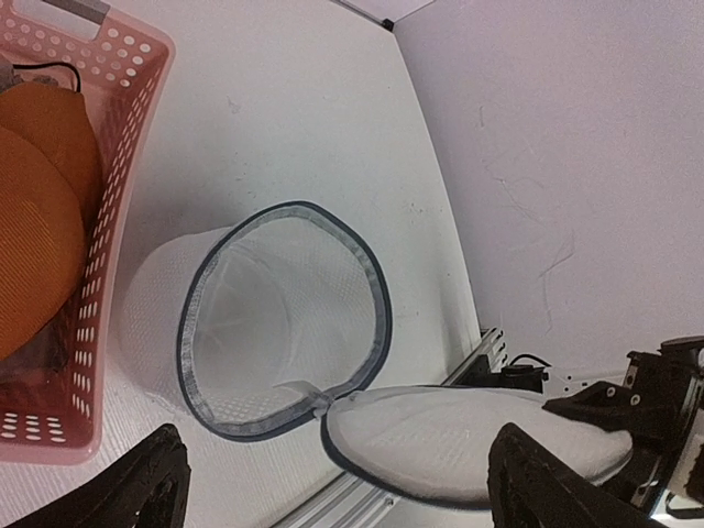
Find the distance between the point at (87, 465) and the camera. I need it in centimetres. around 20.2 cm
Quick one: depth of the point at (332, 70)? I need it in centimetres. around 52.8 cm
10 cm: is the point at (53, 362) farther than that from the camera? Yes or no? yes
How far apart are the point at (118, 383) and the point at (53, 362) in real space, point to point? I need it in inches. around 2.1 in
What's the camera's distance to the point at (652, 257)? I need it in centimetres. around 53.5 cm
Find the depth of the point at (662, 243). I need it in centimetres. around 51.9 cm
